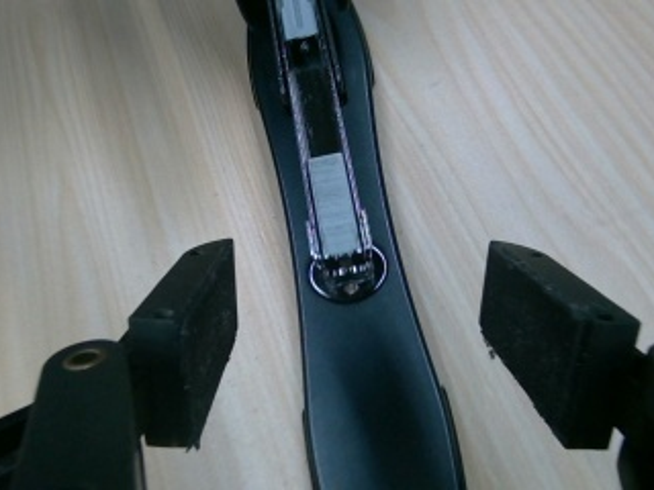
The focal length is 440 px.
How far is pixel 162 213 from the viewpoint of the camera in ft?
0.627

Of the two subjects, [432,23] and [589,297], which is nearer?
[589,297]

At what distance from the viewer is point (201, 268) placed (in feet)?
0.278

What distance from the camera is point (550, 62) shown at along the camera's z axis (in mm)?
191

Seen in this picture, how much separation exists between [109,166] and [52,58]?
7.5cm

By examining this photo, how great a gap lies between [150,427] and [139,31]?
21.4 cm

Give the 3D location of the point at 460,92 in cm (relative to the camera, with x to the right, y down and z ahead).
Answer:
(5.8, -6.6, 19.2)

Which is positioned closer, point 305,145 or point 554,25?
point 305,145

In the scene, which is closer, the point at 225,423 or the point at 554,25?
the point at 225,423

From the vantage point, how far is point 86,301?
0.602ft

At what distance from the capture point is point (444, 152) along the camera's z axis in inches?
7.27

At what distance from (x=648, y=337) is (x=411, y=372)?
0.086 meters

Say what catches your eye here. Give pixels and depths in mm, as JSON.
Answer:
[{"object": "metal staple channel", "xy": [330, 192], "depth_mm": 141}]

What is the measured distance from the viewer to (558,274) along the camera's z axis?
8.3 centimetres

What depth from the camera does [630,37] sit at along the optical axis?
0.624ft

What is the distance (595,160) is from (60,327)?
8.97 inches

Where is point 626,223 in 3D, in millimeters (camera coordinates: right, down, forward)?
(113, -8, 168)

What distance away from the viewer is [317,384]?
0.150 metres
